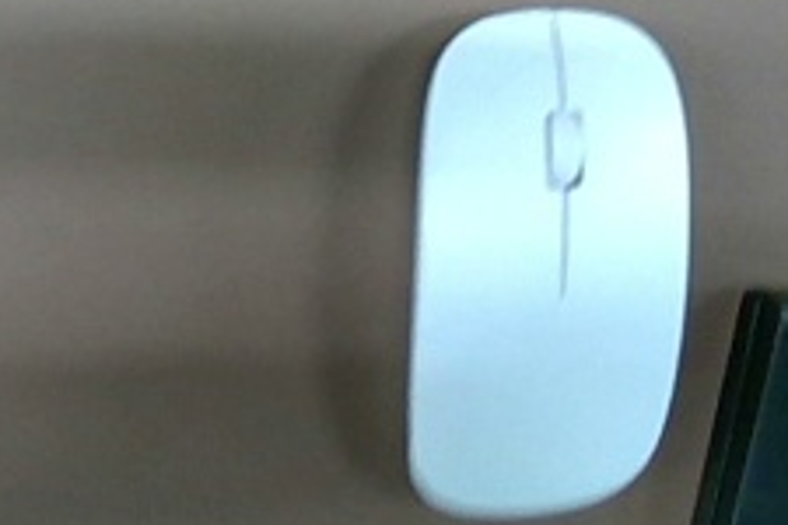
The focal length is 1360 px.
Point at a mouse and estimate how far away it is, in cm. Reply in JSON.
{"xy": [558, 173], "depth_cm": 27.8}
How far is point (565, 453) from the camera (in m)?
0.295
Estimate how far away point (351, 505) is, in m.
0.311
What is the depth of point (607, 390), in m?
0.290
